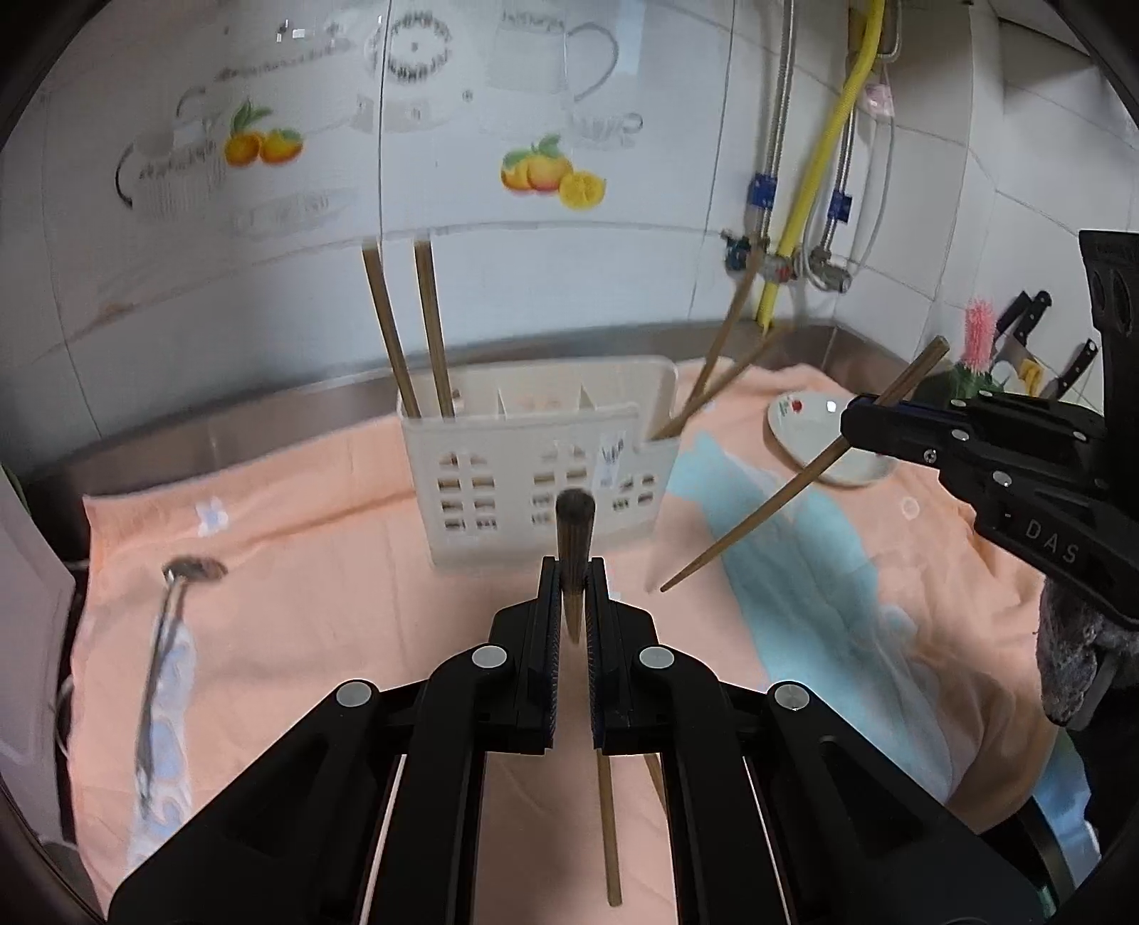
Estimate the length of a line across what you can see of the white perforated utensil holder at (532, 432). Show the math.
Actual size ≈ 18.3 cm
Edges: (412, 470), (678, 448)
Size in the image = sqrt((678 - 412)^2 + (470 - 448)^2) = 267 px
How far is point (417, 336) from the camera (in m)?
0.360
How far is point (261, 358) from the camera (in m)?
0.296
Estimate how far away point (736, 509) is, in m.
0.414
